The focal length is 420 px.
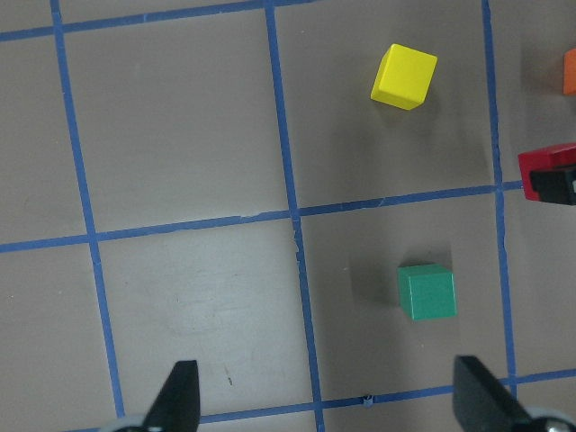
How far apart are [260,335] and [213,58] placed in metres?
0.326

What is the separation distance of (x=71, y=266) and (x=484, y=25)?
550mm

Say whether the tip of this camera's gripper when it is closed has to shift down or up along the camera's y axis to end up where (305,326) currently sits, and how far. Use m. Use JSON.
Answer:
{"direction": "down", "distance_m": 0.073}

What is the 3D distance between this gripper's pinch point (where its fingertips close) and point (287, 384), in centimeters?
37.5

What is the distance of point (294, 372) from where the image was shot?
505mm

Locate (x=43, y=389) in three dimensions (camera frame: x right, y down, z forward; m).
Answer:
(-0.298, 0.207, 0.502)

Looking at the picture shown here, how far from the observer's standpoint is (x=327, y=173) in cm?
48.3

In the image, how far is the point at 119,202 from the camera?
1.585 feet

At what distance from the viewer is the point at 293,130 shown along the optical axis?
0.478 meters

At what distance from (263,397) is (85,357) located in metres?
0.218

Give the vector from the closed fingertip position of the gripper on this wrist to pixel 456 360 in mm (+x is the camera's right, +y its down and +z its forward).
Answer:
(45, -8, -17)

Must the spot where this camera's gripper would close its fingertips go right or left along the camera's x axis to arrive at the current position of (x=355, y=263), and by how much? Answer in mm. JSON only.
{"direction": "right", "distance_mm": 64}

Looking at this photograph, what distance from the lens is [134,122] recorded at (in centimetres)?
47.5

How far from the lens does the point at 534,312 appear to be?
1.646 feet

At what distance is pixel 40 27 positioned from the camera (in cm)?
46.4

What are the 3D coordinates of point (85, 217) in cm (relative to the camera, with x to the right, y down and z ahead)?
(-23.8, 0.0, 48.4)

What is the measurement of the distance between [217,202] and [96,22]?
9.46 inches

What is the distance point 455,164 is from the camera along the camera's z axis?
0.484 metres

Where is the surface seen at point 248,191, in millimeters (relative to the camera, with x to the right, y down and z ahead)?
(-48, -31, 484)

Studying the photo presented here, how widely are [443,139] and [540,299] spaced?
22.6cm

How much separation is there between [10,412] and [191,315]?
0.833 ft

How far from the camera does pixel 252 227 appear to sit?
488 mm
